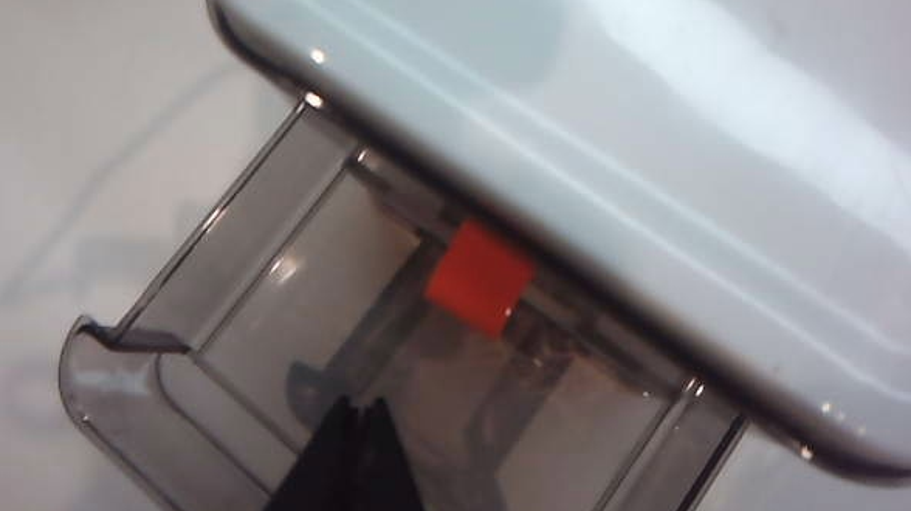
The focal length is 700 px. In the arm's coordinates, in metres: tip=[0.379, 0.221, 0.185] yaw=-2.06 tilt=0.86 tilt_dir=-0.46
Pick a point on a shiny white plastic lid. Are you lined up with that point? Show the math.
Shiny white plastic lid: at (622, 5)
Spot straight below the gripper: (421, 399)
Error right in the image ≈ 0.038 m
Error up in the image ≈ 0.065 m
Image right, in the arm's axes = (cos(yaw), sin(yaw)) = (cos(-2.06), sin(-2.06)) = (-0.470, -0.883)
Image up, in the arm's axes = (-sin(yaw), cos(yaw)) = (0.883, -0.470)
Move = error right × image right + error up × image up = 0.038 × (-0.470, -0.883) + 0.065 × (0.883, -0.470) = (0.040, -0.064) m
Target = tip + move = (0.379, 0.221) + (0.040, -0.064) = (0.419, 0.157) m
Length of the move = √(0.040² + (-0.064)²) = 0.075 m
Lined up (within 0.02 m)? 0.075 ≥ 0.02, so no
